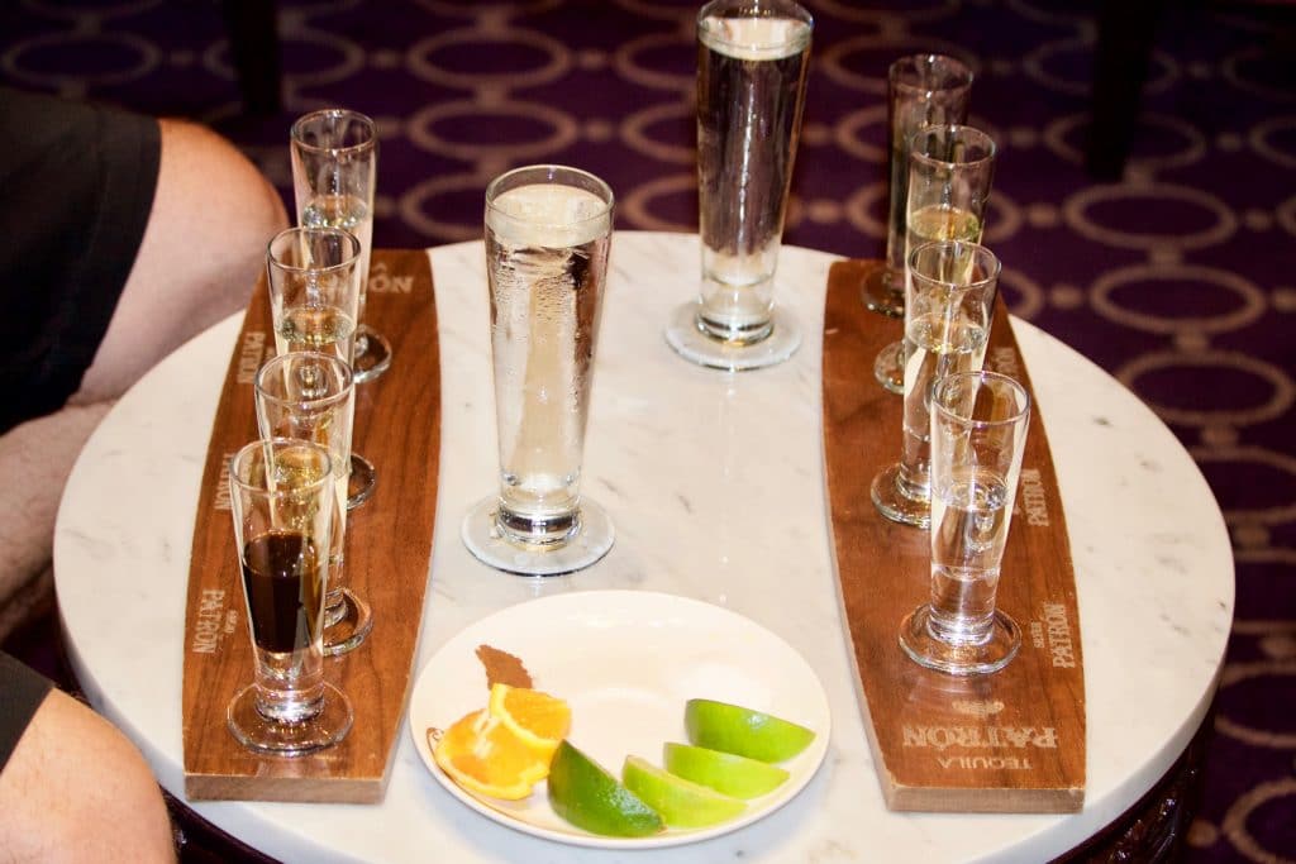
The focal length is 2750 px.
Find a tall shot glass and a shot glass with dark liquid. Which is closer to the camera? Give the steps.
Tall shot glass: at (543, 367), depth ≈ 114.1 cm
Shot glass with dark liquid: at (285, 596), depth ≈ 103.2 cm
Compare the depths: 103.2 < 114.1
Closer to the camera: shot glass with dark liquid
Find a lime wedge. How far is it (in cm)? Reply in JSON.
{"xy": [744, 731], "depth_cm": 105.0}
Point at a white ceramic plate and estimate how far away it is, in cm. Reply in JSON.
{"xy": [624, 692], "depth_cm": 110.3}
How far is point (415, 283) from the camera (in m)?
1.38
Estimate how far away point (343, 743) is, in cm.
105.1
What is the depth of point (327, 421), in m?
1.09
